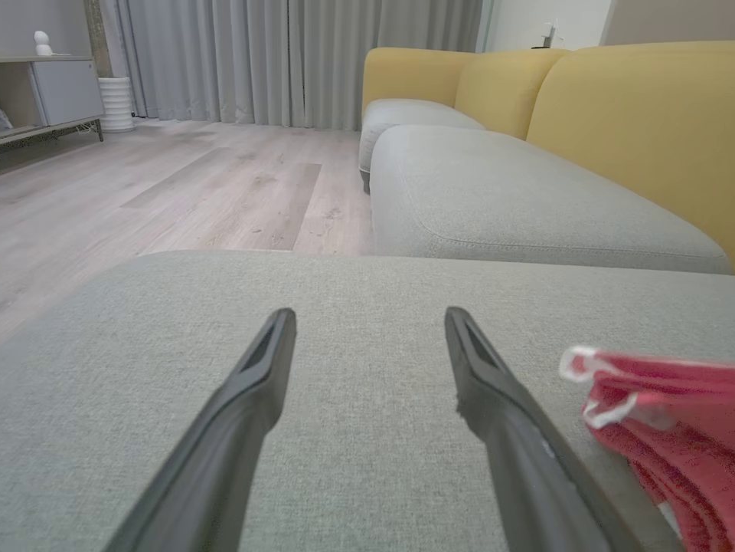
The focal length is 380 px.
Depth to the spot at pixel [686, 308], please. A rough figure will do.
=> 32 centimeters
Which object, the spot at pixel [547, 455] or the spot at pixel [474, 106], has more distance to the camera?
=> the spot at pixel [474, 106]
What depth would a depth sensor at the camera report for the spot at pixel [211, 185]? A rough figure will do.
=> 177 centimeters
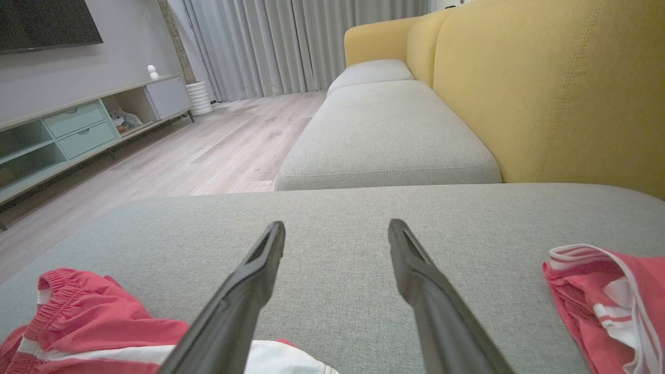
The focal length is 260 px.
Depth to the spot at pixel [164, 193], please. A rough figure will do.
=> 144 centimeters
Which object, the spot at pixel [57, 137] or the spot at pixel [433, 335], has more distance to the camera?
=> the spot at pixel [57, 137]
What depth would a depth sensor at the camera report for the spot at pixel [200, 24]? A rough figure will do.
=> 323 centimeters
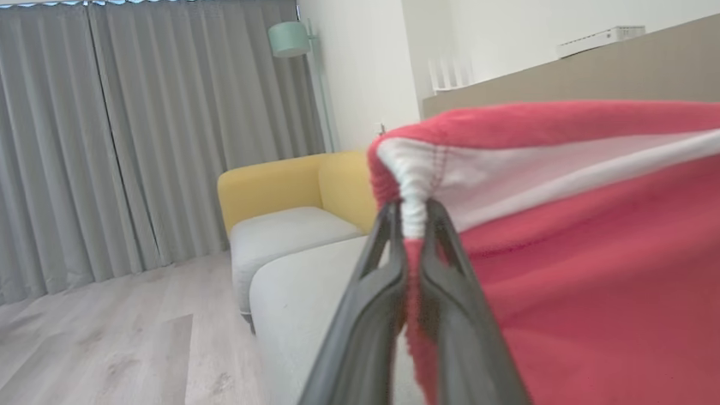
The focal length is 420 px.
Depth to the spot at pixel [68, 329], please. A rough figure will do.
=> 238 centimeters
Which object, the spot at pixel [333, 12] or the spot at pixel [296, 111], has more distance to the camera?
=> the spot at pixel [296, 111]
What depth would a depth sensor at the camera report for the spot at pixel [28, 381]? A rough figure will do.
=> 183 centimeters
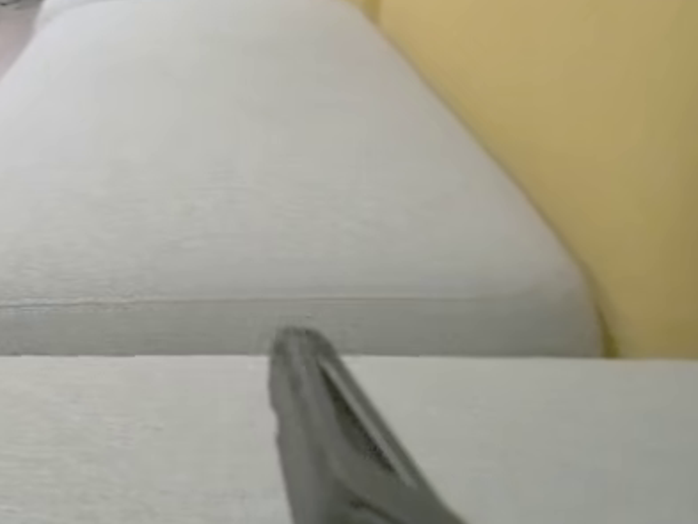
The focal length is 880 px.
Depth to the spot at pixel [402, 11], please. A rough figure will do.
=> 141 centimeters
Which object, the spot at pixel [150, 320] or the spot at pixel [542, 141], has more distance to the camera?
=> the spot at pixel [542, 141]
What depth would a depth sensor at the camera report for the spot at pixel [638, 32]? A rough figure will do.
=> 69 centimeters
